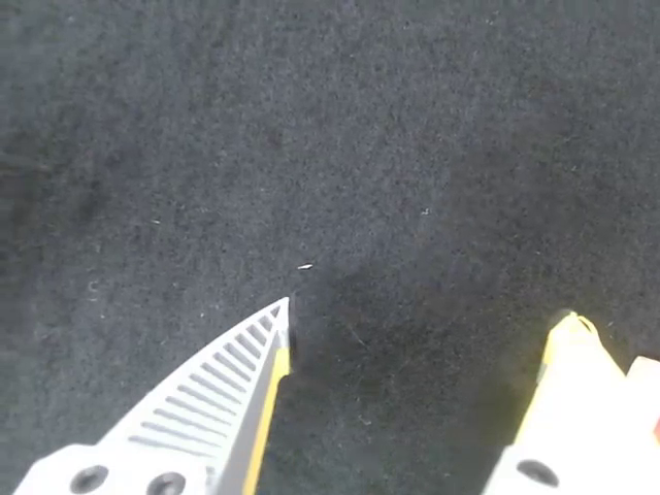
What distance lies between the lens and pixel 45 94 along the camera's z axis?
143 millimetres

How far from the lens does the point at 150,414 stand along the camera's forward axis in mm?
88

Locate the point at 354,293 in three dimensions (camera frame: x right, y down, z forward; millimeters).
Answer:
(11, 17, 151)

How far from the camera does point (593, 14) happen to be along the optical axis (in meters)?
0.162

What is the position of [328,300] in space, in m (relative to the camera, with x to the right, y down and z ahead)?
(0.003, 0.019, 0.150)

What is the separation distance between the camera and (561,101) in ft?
0.524

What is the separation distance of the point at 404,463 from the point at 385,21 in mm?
144

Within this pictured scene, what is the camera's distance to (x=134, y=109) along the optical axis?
0.476 feet

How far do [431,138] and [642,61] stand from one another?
0.269 feet

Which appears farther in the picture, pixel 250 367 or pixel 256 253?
pixel 256 253

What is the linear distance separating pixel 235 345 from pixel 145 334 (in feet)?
0.163

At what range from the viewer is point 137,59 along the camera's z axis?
146mm

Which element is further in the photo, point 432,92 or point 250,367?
point 432,92

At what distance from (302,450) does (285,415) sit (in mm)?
12

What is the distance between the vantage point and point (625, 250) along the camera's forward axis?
161 mm

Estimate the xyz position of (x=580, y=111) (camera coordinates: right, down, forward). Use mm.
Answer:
(89, -44, 160)

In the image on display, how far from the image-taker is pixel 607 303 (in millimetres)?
160

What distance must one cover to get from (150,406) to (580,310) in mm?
139

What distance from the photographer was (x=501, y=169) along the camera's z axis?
0.516 ft

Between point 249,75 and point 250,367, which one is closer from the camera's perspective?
point 250,367
